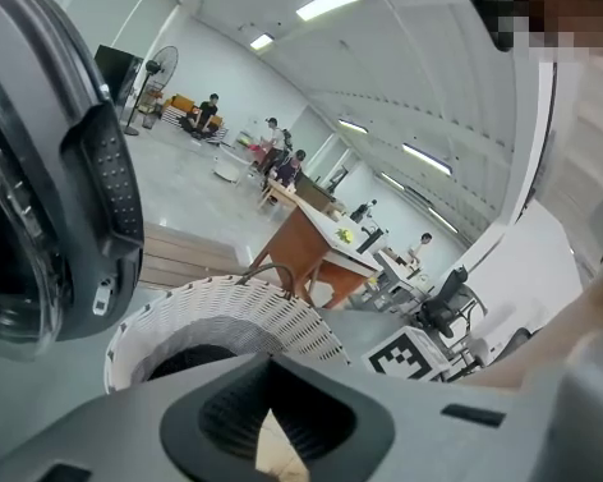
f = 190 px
Can you see whether the surface at <399, 365> or the surface at <192, 147> is farther from the camera?

The surface at <192, 147>.

I'd like the distance from the camera to the basket at <234, 315>.

1.3 feet.

Could you check if the surface at <303, 179> is closer to the camera than 7 feet? (Y/N)

N.

Quick check: how far is the surface at <391, 129> from the basket at <234, 315>?

16.8 feet.

how far is it the surface at <192, 147> to the surface at <178, 243>

10.1 feet.

Is the distance from the camera to the surface at <391, 129> greater than the distance to the surface at <178, 243>? (Y/N)

Y.

I want to know how far the surface at <212, 193> is from the camera.

7.3 feet.

At what distance from the camera does the surface at <291, 164> appear?

10.4 feet.

